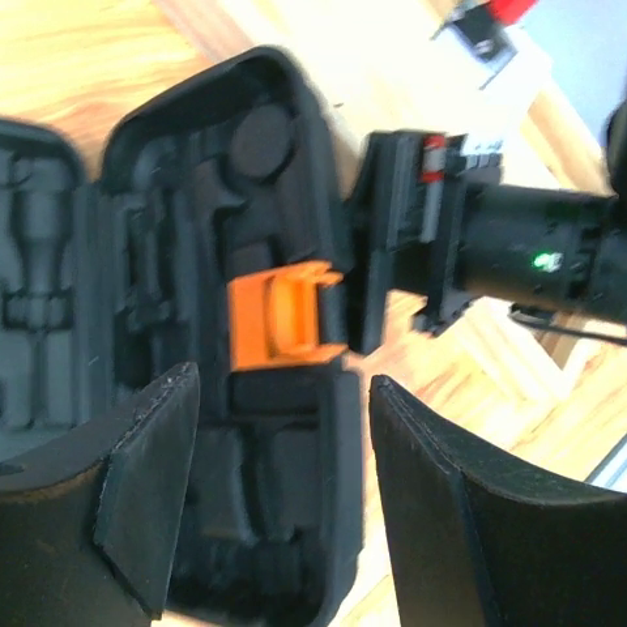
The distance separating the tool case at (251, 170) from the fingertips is 123 mm.
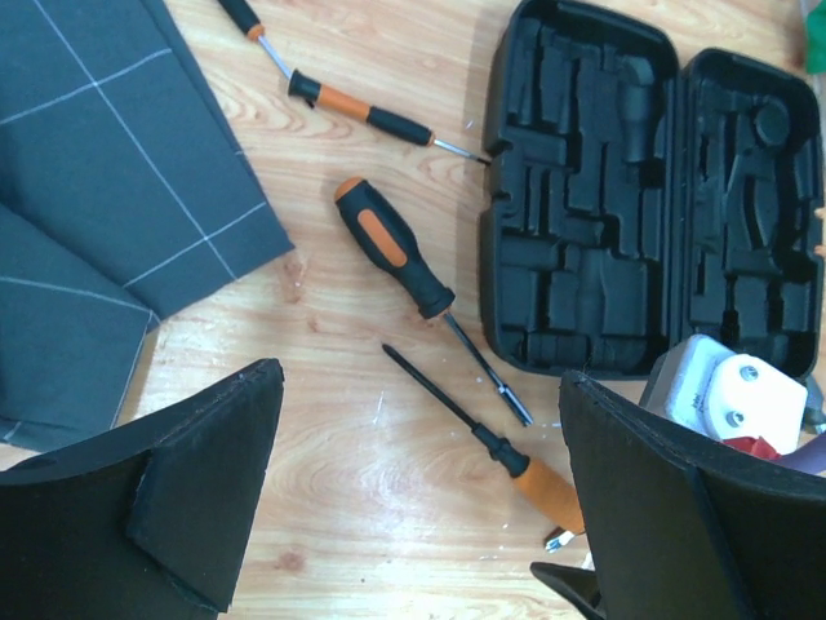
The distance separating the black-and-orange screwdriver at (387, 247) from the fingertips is 158 mm.
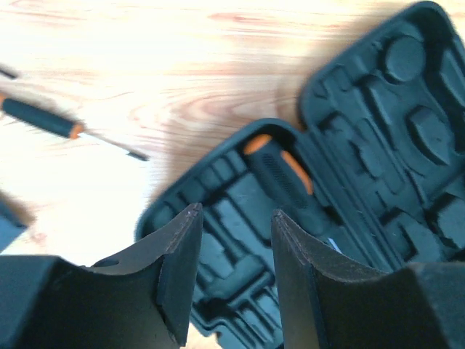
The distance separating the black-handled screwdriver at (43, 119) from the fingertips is 142 mm.
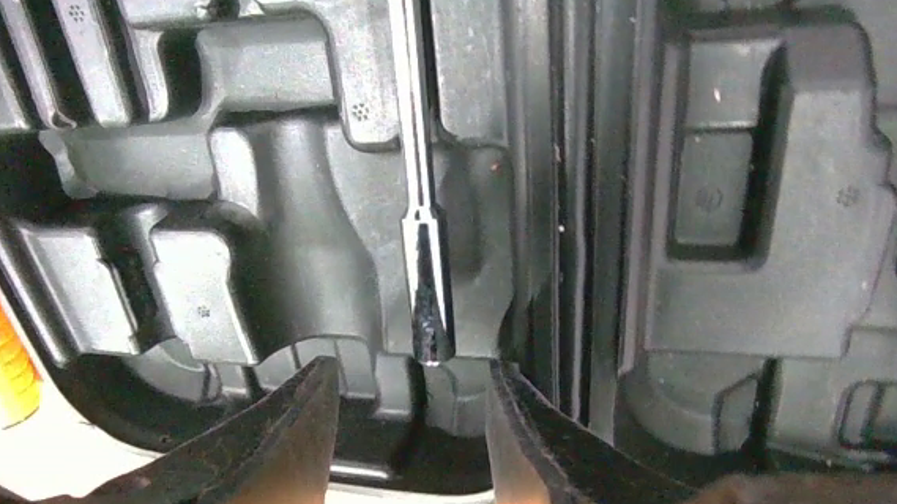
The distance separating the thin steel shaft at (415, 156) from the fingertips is 56 mm.
